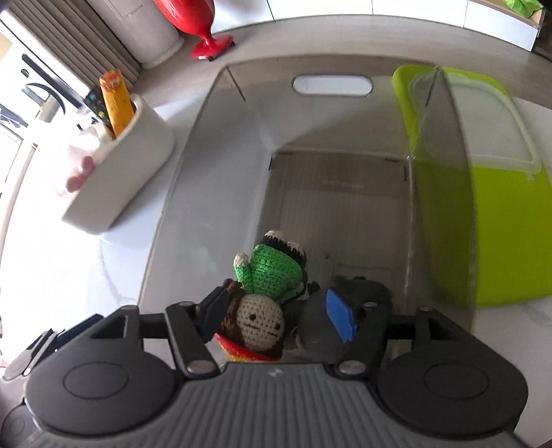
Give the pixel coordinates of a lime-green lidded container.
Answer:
[500,206]

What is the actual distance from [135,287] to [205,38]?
133.1 cm

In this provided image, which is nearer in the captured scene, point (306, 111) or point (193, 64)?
point (306, 111)

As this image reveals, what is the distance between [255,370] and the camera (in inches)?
2.26

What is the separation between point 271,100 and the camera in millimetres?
269

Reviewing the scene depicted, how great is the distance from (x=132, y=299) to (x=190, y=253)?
0.211 metres

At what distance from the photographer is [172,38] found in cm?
119.4

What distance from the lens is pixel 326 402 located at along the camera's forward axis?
4.9 centimetres

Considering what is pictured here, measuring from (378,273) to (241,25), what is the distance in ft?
5.248

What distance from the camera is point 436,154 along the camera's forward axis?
0.192m

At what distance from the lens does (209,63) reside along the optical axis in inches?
43.68

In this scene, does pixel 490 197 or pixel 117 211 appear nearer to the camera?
pixel 490 197

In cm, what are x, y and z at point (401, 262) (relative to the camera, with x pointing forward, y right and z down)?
(25.6, 13.5, 3.1)

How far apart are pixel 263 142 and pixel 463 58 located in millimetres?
1223

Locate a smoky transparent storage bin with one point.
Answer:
(328, 114)

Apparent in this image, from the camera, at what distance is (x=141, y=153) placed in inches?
13.86

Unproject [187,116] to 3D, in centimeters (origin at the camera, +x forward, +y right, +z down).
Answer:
(41.8, -16.4, -21.5)

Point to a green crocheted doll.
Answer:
(272, 272)

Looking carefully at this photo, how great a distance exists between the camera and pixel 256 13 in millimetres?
1066

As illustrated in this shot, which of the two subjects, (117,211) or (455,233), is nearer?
(455,233)
